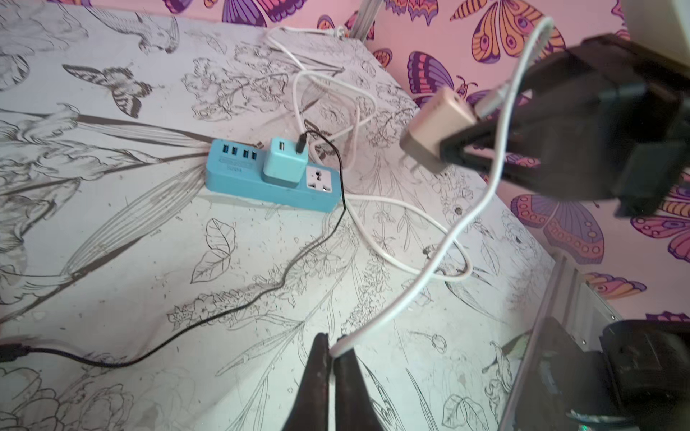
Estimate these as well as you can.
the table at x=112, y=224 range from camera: 219mm
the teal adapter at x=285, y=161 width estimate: 41mm
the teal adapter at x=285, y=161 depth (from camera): 247mm
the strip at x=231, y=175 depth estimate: 259mm
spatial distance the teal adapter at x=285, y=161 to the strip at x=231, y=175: 62mm
